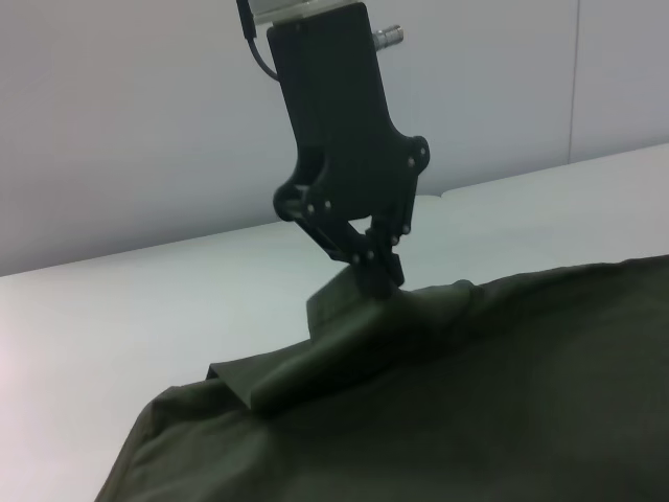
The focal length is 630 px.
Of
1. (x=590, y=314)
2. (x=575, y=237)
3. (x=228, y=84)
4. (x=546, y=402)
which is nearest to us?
(x=546, y=402)

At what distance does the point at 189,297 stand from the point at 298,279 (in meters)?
0.108

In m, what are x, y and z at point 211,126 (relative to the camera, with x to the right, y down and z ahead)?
(-0.155, -0.153, 0.767)

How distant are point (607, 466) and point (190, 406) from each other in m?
0.262

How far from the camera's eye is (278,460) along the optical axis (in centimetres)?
37.8

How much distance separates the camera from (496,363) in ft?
1.480

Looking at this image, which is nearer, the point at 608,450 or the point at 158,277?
the point at 608,450

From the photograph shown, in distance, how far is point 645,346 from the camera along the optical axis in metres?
0.466

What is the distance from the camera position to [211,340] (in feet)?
1.767

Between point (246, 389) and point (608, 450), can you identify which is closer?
point (608, 450)

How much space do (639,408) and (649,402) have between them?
10mm

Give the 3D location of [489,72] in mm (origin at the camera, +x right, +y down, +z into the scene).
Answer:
(199, -241, 852)

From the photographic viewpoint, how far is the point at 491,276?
1.971 feet

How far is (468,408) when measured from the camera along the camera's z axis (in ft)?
1.326

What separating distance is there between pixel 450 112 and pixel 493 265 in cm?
30.6

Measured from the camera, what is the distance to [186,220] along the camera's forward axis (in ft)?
2.621

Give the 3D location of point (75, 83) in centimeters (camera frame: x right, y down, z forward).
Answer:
(-29.1, -18.7, 70.4)

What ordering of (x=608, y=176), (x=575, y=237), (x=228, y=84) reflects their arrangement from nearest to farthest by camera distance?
(x=575, y=237) < (x=228, y=84) < (x=608, y=176)

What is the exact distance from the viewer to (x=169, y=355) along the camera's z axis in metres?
0.522

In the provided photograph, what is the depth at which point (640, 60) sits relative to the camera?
0.917m

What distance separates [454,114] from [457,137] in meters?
0.033

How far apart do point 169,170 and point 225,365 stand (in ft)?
1.232
